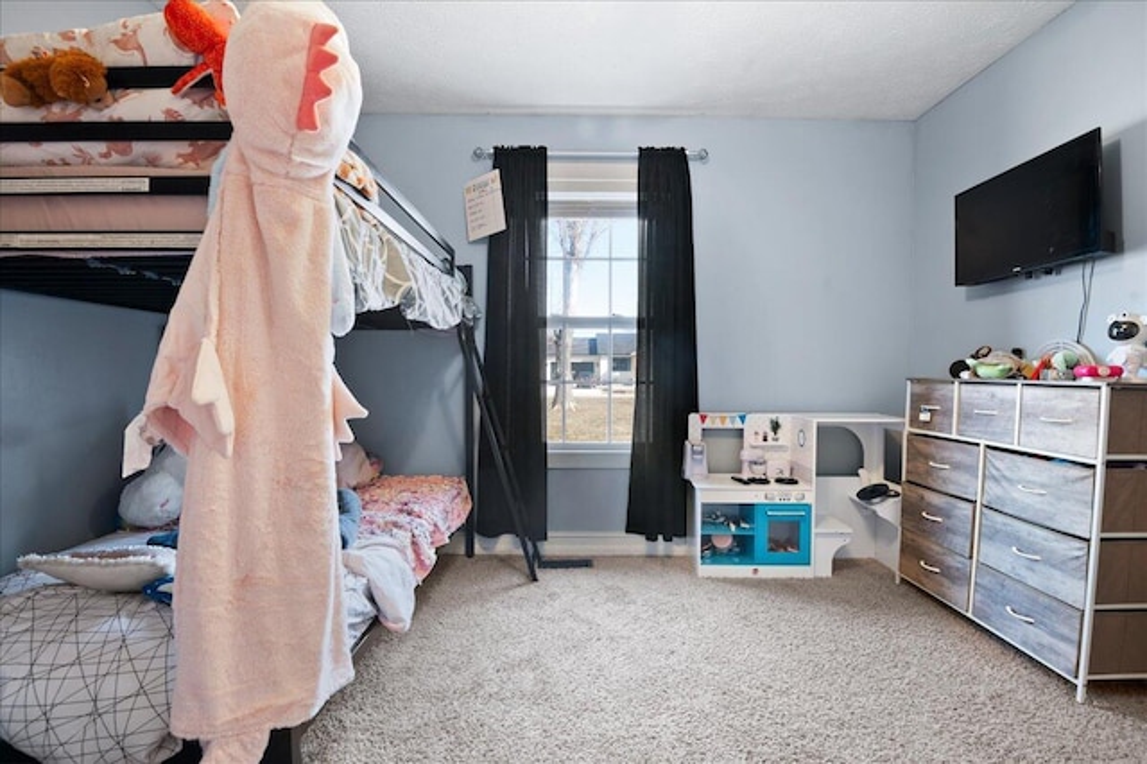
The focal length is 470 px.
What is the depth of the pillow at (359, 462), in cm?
243.0
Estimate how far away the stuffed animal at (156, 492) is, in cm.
174.2
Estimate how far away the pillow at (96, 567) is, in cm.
112.9
